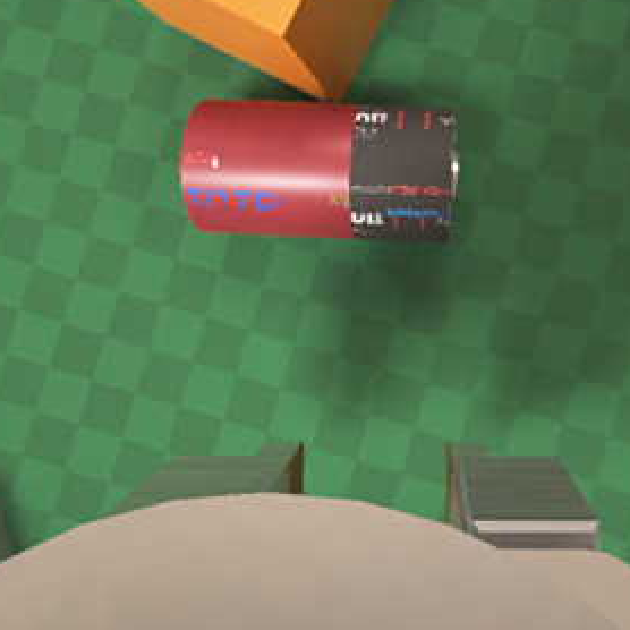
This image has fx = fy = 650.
- From where the camera stands, is the spot at 62,452 or the battery at 320,171 closer?
- The battery at 320,171.
- Which would the camera see as farther away: the spot at 50,313 or the spot at 628,384?
- The spot at 50,313.
- Quick check: how far is the battery at 320,171 from the spot at 599,205?
- 0.077 m.
- Taking depth into account, what's the distance between the spot at 628,384 and the spot at 490,121?
- 0.079 m.
- Find which of the spot at 96,429 and the spot at 490,121 lies farther from the camera.
- The spot at 96,429.
